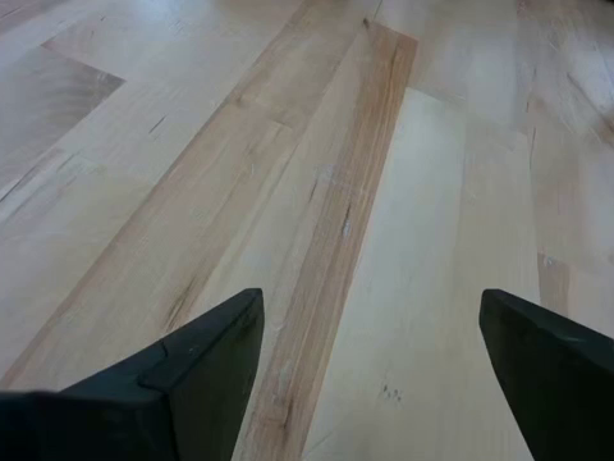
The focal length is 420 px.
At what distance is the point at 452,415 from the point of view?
0.506 feet

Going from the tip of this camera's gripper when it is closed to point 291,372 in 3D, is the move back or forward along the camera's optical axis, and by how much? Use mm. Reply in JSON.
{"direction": "forward", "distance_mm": 43}

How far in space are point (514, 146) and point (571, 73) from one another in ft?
0.528

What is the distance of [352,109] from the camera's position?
0.248m

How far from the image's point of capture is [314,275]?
17.6 cm

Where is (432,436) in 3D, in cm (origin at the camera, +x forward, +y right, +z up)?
(14.8, 4.6, -7.6)

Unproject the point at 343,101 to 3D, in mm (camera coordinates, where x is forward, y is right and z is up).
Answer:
(251, 22, 78)

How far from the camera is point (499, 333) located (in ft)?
0.305

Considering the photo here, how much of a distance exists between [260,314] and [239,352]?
0.016 m

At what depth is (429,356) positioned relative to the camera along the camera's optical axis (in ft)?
0.545

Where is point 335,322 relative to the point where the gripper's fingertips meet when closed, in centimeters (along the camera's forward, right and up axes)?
(5.8, -0.6, -1.7)

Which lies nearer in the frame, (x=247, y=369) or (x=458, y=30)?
(x=247, y=369)

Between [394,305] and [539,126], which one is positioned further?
[539,126]

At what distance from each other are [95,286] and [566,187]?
26.8 centimetres

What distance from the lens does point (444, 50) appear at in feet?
1.061

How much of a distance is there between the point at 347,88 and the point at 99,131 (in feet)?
0.469

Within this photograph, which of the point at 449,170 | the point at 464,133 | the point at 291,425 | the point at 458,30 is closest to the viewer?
the point at 291,425

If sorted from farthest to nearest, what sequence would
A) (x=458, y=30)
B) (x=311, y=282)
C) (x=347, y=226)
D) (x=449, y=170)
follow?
1. (x=458, y=30)
2. (x=449, y=170)
3. (x=347, y=226)
4. (x=311, y=282)

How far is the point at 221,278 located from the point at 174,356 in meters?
0.097

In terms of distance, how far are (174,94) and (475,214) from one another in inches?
6.77

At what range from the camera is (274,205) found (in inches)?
7.58

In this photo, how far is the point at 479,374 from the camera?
167 mm

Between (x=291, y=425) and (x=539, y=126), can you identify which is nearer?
(x=291, y=425)

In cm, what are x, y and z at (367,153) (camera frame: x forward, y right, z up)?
(22.9, 3.4, 4.3)

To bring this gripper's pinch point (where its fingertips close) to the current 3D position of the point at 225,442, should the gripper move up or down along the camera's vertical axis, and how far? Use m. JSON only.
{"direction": "down", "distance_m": 0.022}

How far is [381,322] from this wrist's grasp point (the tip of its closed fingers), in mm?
66

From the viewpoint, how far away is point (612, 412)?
2.35 inches
